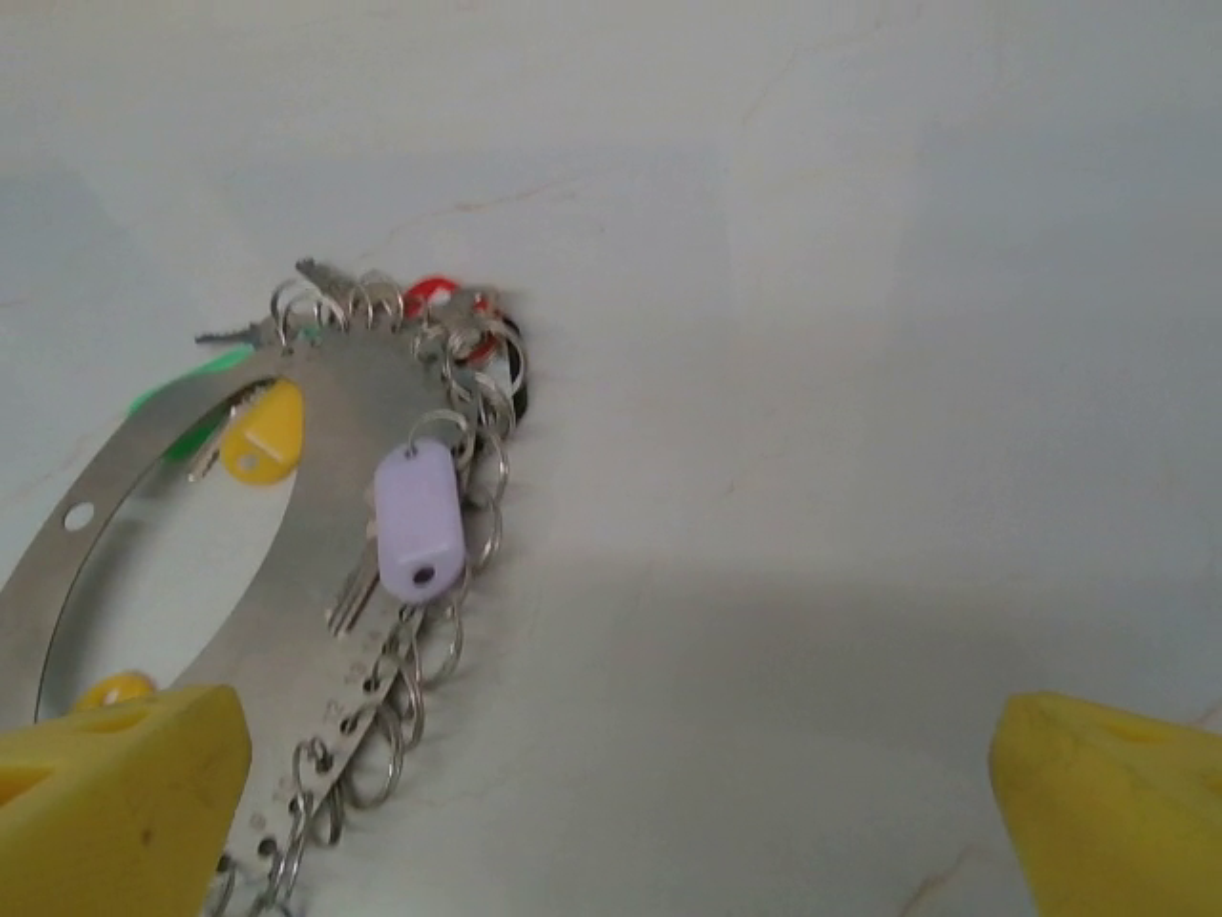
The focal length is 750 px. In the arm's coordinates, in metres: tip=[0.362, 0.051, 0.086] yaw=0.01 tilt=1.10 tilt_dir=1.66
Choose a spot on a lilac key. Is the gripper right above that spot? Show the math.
Lilac key: at (419, 520)
Going straight down, the gripper lands at: (673, 832)
Error right in the picture ≈ -0.059 m
Error up in the picture ≈ 0.070 m
Picture right, in the arm's axes = (cos(yaw), sin(yaw)) = (cos(0.01), sin(0.01)) = (1.000, 0.010)
Picture up, in the arm's axes = (-sin(yaw), cos(yaw)) = (-0.010, 1.000)
Move = error right × picture right + error up × picture up = -0.059 × (1.000, 0.010) + 0.070 × (-0.010, 1.000) = (-0.060, 0.069) m
Target = tip + move = (0.362, 0.051) + (-0.060, 0.069) = (0.302, 0.120) m
Length of the move = √((-0.060)² + 0.069²) = 0.091 m
Lined up (within 0.02 m)? 0.091 ≥ 0.02, so no
